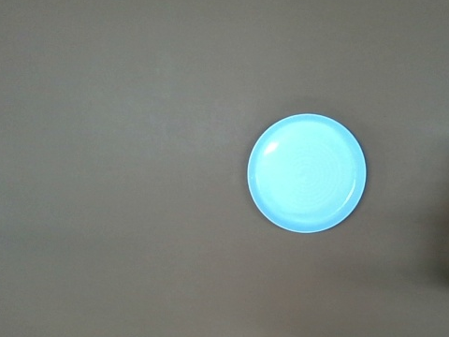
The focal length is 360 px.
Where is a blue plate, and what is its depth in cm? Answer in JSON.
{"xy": [307, 168], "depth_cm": 58.1}
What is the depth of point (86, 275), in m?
0.648
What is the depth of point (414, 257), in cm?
59.7
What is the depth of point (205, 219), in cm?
61.4
